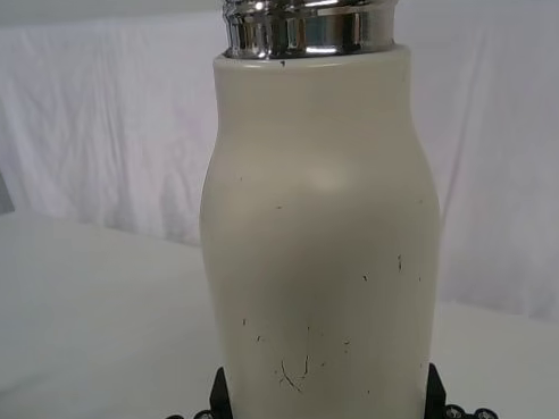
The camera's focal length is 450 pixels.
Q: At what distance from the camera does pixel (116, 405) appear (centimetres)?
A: 36.2 centimeters.
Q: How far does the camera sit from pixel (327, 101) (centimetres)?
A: 9.6 centimeters.
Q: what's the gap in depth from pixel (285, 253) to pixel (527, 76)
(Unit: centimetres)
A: 33.1 centimeters.
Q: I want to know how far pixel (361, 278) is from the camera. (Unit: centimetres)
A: 10.5 centimeters.
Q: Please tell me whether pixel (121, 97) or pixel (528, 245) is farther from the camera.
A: Pixel (121, 97).
